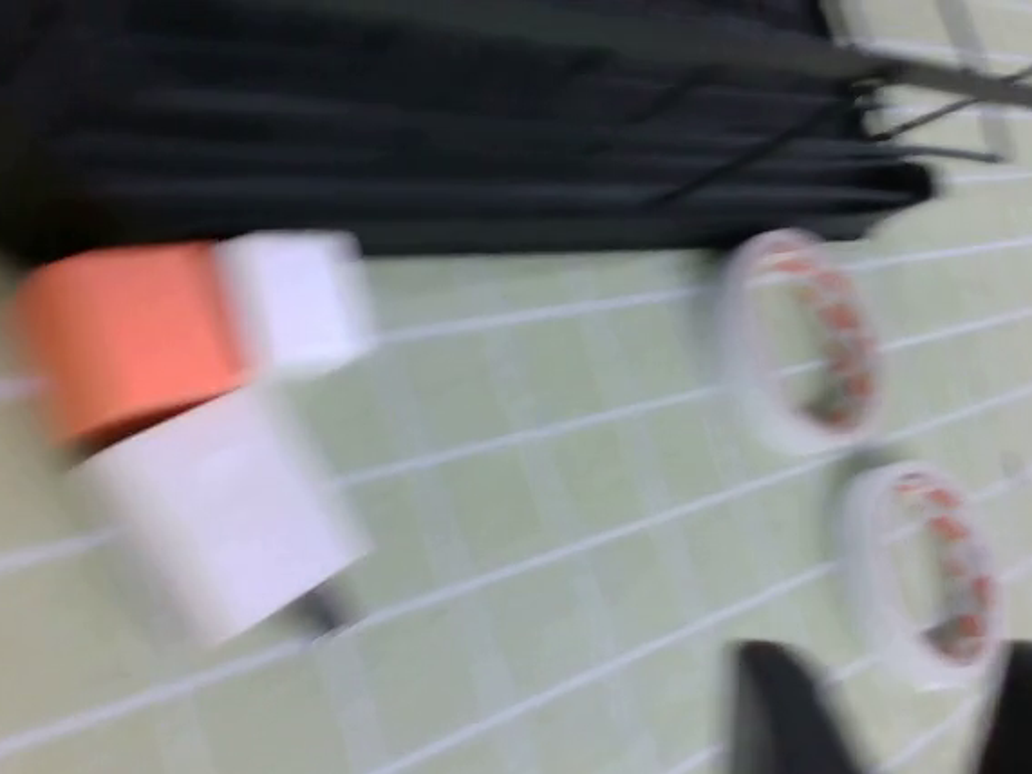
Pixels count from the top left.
The orange block is roughly 4.4 cm across.
